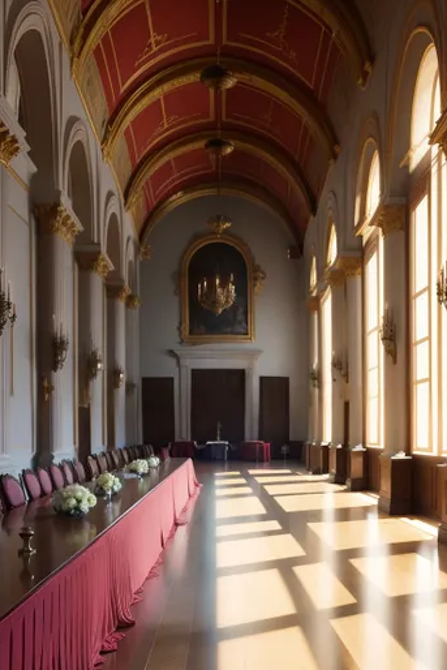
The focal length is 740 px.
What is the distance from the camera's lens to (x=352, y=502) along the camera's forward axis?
12114 mm

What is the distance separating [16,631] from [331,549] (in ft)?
18.0

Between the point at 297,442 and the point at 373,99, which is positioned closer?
the point at 373,99

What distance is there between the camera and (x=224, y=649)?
14.7 feet

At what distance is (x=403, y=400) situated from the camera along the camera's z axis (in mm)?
11178

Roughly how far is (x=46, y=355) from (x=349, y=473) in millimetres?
6529

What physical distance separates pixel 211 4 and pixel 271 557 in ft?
35.5

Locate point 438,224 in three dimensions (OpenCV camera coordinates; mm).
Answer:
(2951, -1503, 10312)

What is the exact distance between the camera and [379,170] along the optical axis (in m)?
12.3

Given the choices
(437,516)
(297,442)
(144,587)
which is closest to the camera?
(144,587)

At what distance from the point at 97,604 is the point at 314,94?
14.2m

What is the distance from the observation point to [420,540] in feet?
27.3

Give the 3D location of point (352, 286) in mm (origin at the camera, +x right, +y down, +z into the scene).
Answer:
(2667, -1000, 15410)

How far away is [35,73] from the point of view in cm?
1100

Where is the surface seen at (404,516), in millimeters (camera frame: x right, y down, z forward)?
(2567, 2577, 10359)

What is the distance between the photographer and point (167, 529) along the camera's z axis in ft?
28.7

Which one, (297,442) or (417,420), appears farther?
(297,442)

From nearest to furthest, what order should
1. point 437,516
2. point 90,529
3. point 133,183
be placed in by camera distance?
point 90,529
point 437,516
point 133,183

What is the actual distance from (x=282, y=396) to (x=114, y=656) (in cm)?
2048

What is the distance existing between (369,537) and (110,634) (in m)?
4.57

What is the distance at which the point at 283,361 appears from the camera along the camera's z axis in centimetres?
2484

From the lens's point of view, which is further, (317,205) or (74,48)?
(317,205)

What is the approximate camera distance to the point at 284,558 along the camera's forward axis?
291 inches
